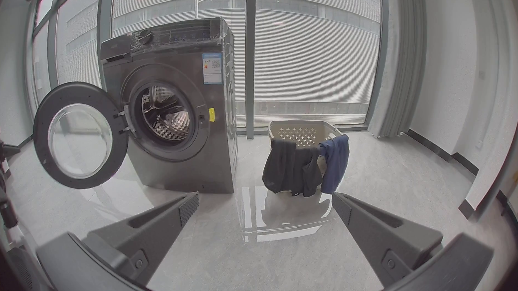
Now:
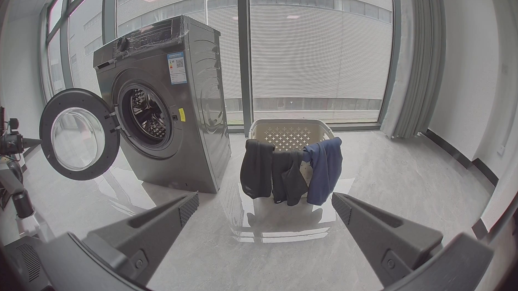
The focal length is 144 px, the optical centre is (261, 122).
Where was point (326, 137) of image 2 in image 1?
[332, 135]
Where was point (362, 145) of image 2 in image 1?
[353, 144]
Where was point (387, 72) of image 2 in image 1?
[373, 79]
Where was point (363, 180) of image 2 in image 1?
[360, 173]
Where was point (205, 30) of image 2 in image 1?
[229, 33]
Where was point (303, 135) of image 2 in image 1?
[310, 135]
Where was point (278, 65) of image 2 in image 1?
[279, 71]
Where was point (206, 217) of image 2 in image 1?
[228, 217]
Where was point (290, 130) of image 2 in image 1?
[299, 130]
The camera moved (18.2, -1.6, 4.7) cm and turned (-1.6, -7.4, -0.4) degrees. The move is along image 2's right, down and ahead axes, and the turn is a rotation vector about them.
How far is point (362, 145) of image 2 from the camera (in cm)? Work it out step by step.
Match in image 1: (353, 144)
Lens distortion: too large to triangulate
Depth by eye ≈ 108.3 cm
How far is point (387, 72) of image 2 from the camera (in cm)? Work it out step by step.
Match in image 1: (373, 79)
Lens distortion: too large to triangulate
Depth by eye ≈ 115.3 cm
